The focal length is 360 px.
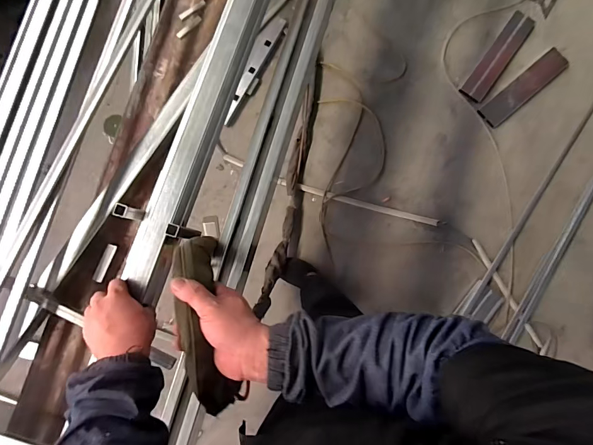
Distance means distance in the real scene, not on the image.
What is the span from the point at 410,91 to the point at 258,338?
4.512 ft

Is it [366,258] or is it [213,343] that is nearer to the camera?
[213,343]

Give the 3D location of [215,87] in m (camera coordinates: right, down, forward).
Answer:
(-0.138, -0.229, 0.613)

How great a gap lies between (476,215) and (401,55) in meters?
0.736

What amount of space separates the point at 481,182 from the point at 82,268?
1.393m

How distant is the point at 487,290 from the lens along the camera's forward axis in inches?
53.91

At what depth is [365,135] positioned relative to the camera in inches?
57.11

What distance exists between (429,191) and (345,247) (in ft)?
1.346

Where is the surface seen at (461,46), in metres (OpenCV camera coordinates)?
(0.696, -0.740, 1.493)

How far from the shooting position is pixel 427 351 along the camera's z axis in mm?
358

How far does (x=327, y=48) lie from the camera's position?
1.504 m

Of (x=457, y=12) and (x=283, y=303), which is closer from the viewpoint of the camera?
(x=283, y=303)

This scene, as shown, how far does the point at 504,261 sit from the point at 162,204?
1.314m

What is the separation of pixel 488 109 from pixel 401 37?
0.474 metres

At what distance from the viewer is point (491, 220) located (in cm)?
140.5

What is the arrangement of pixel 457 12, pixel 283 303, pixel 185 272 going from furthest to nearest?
pixel 457 12
pixel 283 303
pixel 185 272

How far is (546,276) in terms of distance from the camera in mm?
1394

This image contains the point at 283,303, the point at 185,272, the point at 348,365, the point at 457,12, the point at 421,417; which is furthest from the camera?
the point at 457,12

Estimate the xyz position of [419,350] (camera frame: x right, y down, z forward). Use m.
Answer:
(0.126, 0.131, 0.363)

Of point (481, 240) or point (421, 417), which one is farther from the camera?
point (481, 240)

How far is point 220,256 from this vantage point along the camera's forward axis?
0.657 m

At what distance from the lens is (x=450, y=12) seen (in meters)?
1.502

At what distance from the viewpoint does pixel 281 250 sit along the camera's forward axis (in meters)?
1.338
